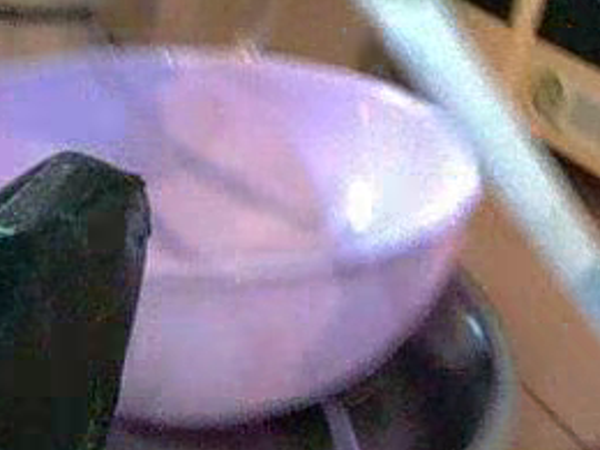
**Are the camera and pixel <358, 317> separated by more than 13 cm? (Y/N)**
Y.

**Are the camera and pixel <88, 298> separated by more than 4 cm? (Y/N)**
Y.

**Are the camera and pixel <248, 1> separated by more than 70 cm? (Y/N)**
N.

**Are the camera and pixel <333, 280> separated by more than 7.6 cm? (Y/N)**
Y.

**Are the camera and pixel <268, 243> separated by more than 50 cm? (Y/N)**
N.

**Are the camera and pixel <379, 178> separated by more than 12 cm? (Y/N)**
Y.

